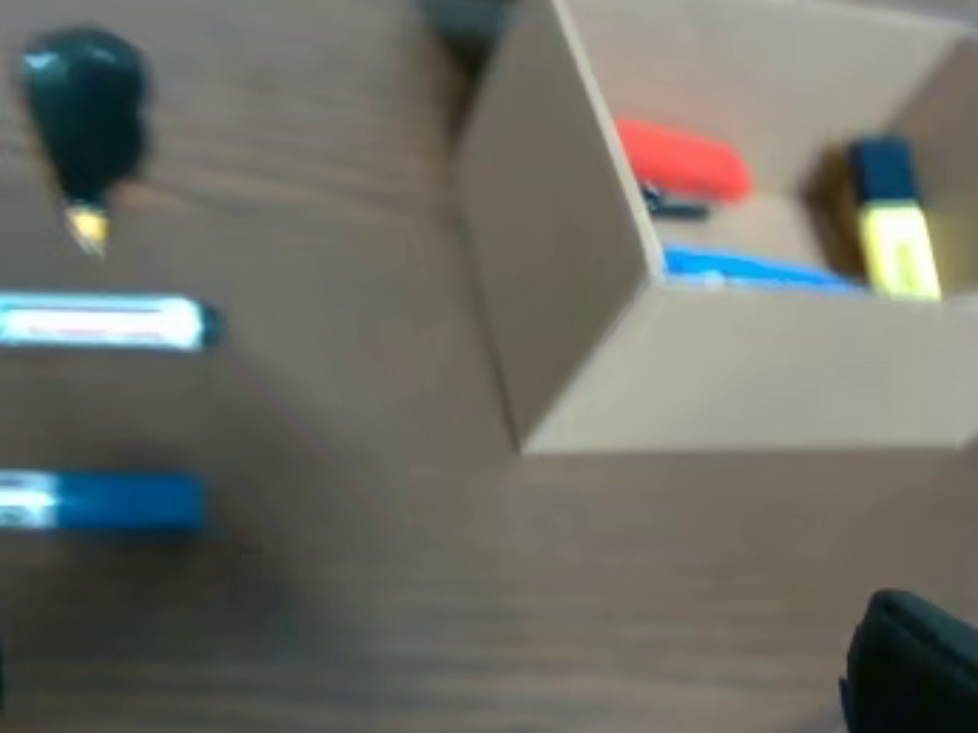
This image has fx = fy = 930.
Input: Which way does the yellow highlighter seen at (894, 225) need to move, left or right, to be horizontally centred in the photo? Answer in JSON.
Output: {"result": "left"}
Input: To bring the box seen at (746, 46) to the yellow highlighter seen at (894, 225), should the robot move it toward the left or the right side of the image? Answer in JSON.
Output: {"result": "right"}
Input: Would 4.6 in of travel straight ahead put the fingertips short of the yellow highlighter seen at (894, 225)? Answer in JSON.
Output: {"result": true}
